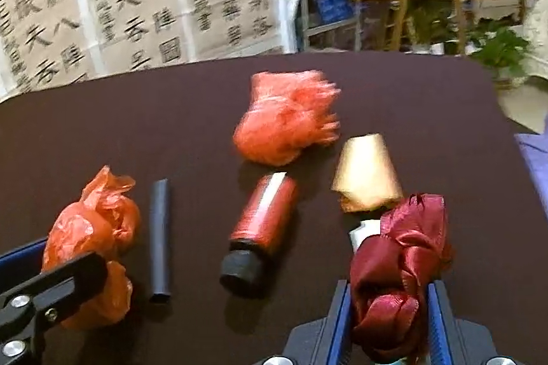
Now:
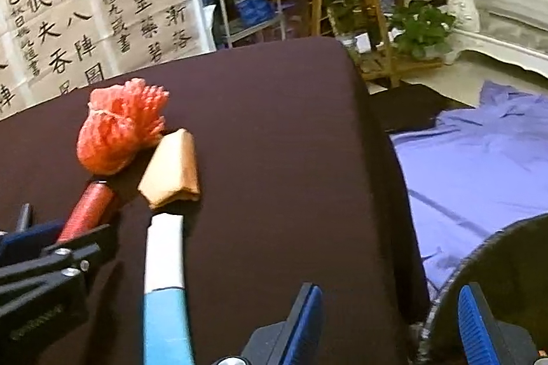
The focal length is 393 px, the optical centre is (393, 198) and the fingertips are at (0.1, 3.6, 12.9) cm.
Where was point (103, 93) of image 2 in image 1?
[277, 80]
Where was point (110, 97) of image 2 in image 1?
[288, 86]
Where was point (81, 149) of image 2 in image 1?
[246, 135]
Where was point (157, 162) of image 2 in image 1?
[356, 164]
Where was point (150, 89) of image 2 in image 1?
[324, 84]
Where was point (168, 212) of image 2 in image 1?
[372, 216]
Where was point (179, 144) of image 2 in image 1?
[378, 148]
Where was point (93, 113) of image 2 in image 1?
[265, 99]
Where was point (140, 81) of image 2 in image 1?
[318, 74]
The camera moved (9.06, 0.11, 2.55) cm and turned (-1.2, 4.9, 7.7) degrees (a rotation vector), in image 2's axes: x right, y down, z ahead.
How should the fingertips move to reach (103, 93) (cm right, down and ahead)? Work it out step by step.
Same point in image 1: (277, 80)
Lens distortion: too large to triangulate
Depth ~ 20.6 cm
Right of the camera ~ -19.7 cm
Down from the camera ~ -7.1 cm
Offset = (right, down, depth) - fingertips = (-19.7, -7.1, 20.6) - (0.1, 3.6, 12.9) = (-19.8, -10.7, 7.7) cm
Between the fingers? no
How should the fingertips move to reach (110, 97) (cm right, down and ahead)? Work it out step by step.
Same point in image 1: (288, 86)
Lens distortion: too large to triangulate
Depth ~ 20.4 cm
Right of the camera ~ -18.7 cm
Down from the camera ~ -6.7 cm
Offset = (right, down, depth) - fingertips = (-18.7, -6.7, 20.4) - (0.1, 3.6, 12.9) = (-18.8, -10.3, 7.5) cm
Between the fingers? no
